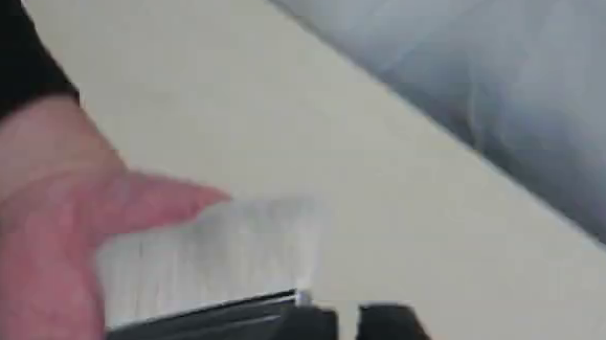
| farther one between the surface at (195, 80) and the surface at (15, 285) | the surface at (195, 80) |
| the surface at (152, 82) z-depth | 65.0 cm |
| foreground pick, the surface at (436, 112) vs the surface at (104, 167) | the surface at (104, 167) |
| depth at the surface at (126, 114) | 62.7 cm |
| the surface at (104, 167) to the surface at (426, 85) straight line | 37.7 cm |
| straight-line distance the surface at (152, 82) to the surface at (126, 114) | 3.5 cm |
